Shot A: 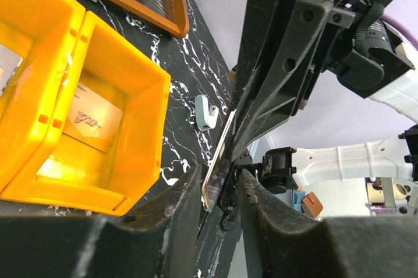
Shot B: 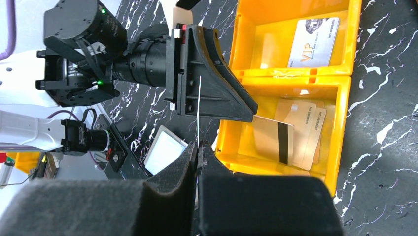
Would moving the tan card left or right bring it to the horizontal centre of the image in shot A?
right

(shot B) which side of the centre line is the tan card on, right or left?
right

